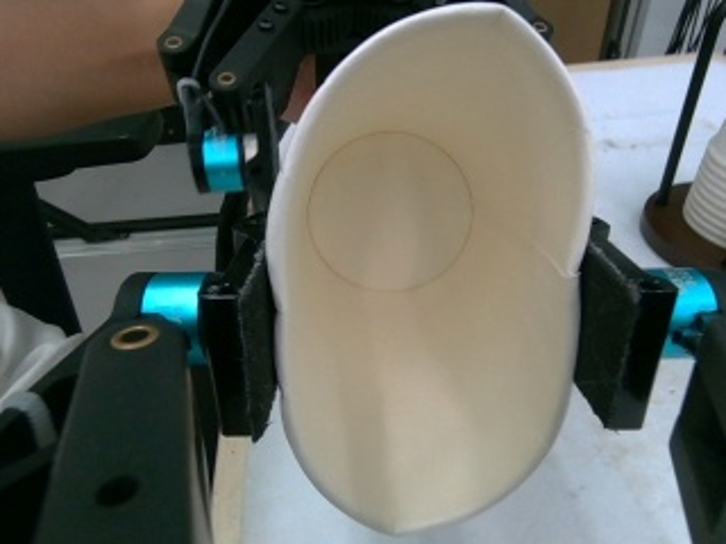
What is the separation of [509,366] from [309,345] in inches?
1.83

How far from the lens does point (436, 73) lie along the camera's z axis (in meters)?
0.095

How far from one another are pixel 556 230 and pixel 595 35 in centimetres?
202.8

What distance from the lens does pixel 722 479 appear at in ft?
0.230

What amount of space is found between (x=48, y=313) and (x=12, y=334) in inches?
4.91

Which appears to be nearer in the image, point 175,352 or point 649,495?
point 175,352

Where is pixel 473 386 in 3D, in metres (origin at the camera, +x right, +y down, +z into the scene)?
(0.027, 0.028, 0.121)

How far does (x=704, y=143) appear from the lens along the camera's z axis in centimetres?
38.7

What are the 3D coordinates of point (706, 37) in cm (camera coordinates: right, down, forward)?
(17.6, -12.0, 24.5)

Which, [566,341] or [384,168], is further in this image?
[384,168]

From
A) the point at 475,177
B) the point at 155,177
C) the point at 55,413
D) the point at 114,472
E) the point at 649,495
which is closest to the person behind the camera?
the point at 114,472

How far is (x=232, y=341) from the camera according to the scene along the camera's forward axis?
3.15 inches

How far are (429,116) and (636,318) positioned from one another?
70 millimetres

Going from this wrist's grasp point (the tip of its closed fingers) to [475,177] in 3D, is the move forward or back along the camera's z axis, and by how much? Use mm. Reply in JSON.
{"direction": "forward", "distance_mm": 28}

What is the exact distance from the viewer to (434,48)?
0.283 feet

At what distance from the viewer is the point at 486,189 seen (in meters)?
0.137

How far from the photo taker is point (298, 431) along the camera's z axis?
0.090 m

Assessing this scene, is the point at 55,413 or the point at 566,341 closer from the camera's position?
the point at 55,413

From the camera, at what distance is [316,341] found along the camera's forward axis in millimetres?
114

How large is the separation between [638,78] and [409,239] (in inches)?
19.42

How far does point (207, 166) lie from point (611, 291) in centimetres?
10.0

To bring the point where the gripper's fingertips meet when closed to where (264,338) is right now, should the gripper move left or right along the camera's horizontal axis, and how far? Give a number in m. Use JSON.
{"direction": "left", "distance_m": 0.030}

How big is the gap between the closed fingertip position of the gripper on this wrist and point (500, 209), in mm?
39

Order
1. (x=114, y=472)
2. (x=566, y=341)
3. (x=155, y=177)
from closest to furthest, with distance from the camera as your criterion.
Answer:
(x=114, y=472), (x=566, y=341), (x=155, y=177)

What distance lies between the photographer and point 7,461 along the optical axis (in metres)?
0.069

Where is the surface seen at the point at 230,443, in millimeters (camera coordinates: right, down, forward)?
(-55, 71, 205)

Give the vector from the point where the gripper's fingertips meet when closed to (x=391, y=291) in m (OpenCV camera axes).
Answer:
(-0.002, 0.000, 0.054)
